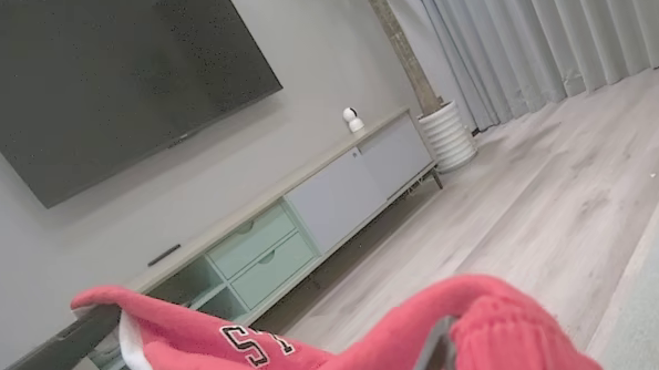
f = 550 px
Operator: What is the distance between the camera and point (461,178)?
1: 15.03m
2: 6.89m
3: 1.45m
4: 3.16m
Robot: 4
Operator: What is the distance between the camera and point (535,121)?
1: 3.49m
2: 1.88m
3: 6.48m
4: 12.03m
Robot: 1
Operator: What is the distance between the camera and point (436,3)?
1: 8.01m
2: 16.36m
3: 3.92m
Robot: 3
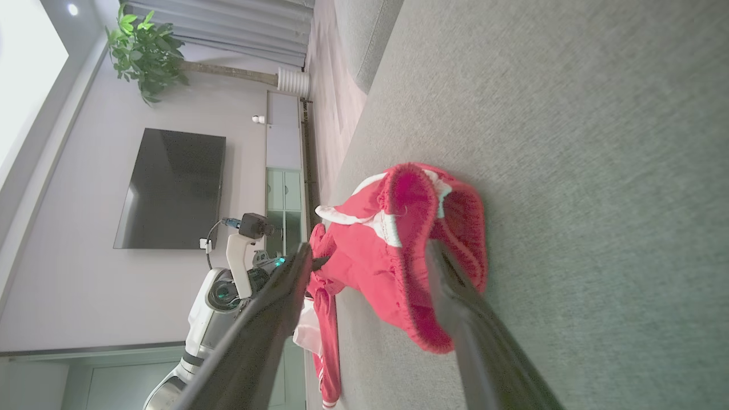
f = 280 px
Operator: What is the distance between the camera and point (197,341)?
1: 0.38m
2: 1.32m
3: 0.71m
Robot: 1
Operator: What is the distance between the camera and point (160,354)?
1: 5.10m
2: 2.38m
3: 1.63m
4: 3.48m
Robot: 2
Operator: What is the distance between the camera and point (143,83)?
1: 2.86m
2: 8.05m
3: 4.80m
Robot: 1
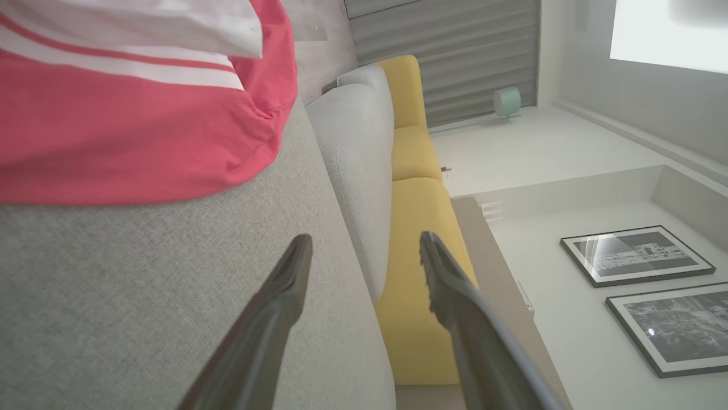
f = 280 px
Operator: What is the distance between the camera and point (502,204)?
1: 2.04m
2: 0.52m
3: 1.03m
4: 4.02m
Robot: 1
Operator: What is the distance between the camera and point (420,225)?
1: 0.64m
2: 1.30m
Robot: 2
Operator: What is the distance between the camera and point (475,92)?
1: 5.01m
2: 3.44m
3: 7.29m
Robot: 2
